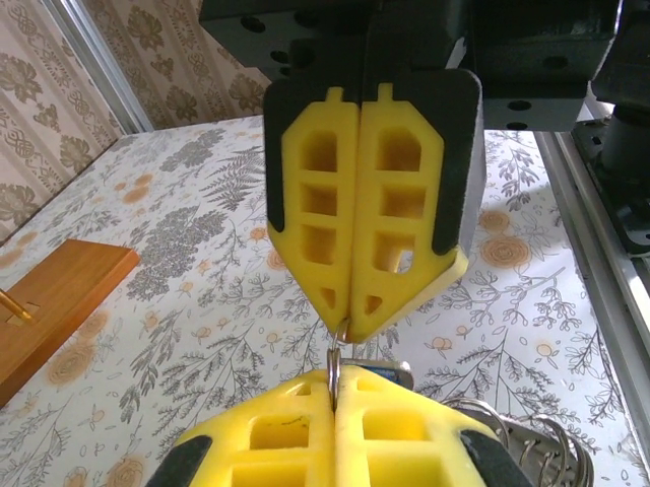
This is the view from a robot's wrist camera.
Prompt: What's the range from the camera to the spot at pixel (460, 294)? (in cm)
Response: Relative to the camera, the spot at pixel (460, 294) sits at a depth of 31.5 centimeters.

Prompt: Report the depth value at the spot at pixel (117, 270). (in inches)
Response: The spot at pixel (117, 270) sits 16.7 inches from the camera.

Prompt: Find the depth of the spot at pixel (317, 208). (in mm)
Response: From the viewpoint of this photo, the spot at pixel (317, 208) is 106 millimeters away.

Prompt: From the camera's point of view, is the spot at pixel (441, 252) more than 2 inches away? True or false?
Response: True.

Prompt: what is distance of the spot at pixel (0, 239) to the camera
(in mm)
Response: In this image, the depth of the spot at pixel (0, 239) is roughly 569 millimeters.

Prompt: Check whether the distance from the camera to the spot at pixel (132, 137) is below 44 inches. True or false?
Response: True.

